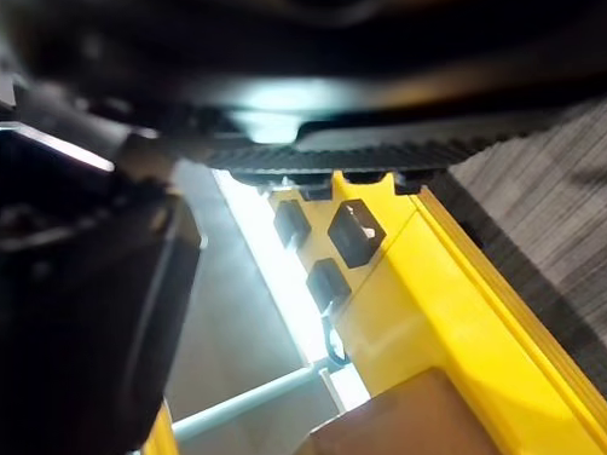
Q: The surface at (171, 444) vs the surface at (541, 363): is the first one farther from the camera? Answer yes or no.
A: no
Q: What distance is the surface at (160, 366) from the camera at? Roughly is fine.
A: About 6 cm from the camera.
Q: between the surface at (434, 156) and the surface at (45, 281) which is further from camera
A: The surface at (434, 156) is further.
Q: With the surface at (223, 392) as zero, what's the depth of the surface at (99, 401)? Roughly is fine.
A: Looks like -94 cm.
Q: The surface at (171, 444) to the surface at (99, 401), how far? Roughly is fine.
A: I'd say 30 cm.
